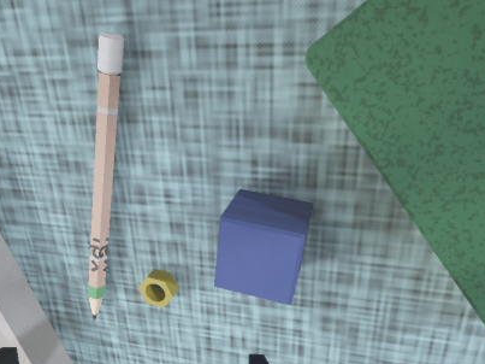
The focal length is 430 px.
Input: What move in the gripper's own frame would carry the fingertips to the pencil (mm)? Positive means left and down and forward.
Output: [+18, -49, +46]
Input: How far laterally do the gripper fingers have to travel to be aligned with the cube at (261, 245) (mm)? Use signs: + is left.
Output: -36
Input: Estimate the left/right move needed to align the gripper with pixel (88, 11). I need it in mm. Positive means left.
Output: +19
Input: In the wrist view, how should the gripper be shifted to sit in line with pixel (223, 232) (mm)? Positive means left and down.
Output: [-25, -32]
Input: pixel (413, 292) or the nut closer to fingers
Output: nut
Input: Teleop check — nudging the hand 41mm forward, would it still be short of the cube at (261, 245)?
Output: nope
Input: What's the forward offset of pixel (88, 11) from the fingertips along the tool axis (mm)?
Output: 46
